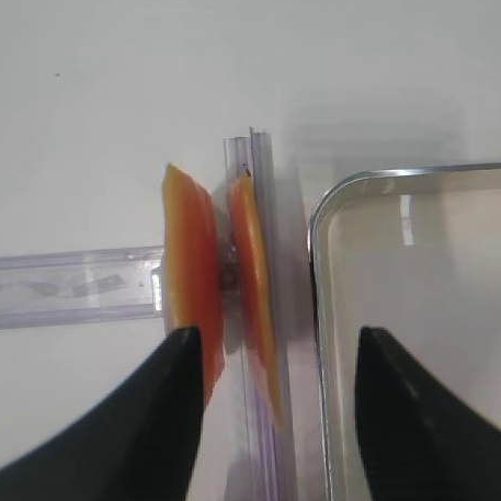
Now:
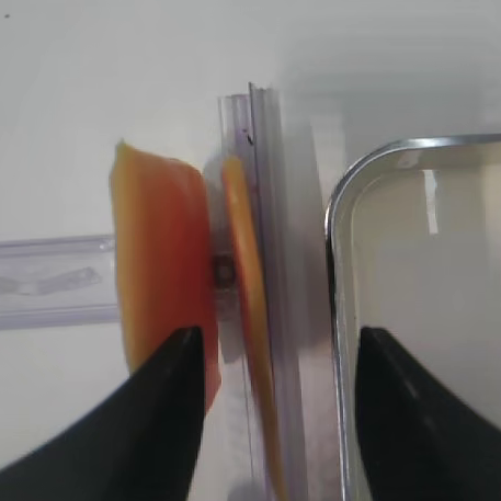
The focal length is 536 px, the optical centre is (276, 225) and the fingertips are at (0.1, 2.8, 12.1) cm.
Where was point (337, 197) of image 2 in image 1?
[317, 217]
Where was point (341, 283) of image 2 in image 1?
[321, 286]
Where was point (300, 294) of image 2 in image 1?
[288, 296]
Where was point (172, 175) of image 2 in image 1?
[198, 194]
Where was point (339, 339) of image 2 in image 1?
[320, 332]
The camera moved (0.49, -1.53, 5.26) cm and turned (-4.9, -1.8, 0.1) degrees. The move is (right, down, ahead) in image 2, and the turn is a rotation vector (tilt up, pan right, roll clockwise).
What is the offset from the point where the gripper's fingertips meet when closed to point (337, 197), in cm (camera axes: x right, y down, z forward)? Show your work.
Match in image 1: (317, 217)
Lens distortion: small
Without the rotation = (317, 217) rotated by (4.9, 1.8, -0.1) degrees = (334, 171)
Parallax in y = 171 - 197 = -26 px
Pixels from centre = 171 - 225 = -54 px
Depth = (focal length · move down - pixels from centre · move ahead) / parallax = (536 · (-1.53) - (-54) · 5.26) / (-26) = (-820.08 - (-284.04)) / (-26) = -536.04 / (-26) = 20.6 cm
Right of the camera = (x - centre x) · depth / focal length = (337 - 276) · 20.6 / 536 = 2.3 cm
Down from the camera = (y - centre y) · depth / focal length = (197 - 225) · 20.6 / 536 = -1.1 cm
From the fingertips = (right, down, depth) - fingertips = (2.3, -1.1, 20.6) - (0.1, 2.8, 12.1) = (2.2, -3.9, 8.5) cm
Is that point where the fingertips would close? no
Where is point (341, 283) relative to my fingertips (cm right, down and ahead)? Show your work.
Match in image 1: (321, 286)
Lens distortion: small
Without the rotation = (321, 286) rotated by (4.9, 1.8, -0.1) degrees = (338, 240)
Parallax in y = 240 - 283 = -43 px
Pixels from centre = 240 - 225 = 15 px
Depth = (focal length · move down - pixels from centre · move ahead) / parallax = (536 · (-1.53) - 15 · 5.26) / (-43) = (-820.08 - 78.9) / (-43) = -898.98 / (-43) = 20.9 cm
Right of the camera = (x - centre x) · depth / focal length = (341 - 276) · 20.9 / 536 = 2.5 cm
Down from the camera = (y - centre y) · depth / focal length = (283 - 225) · 20.9 / 536 = 2.3 cm
From the fingertips = (right, down, depth) - fingertips = (2.5, 2.3, 20.9) - (0.1, 2.8, 12.1) = (2.4, -0.5, 8.8) cm
Is that point where the fingertips would close? no
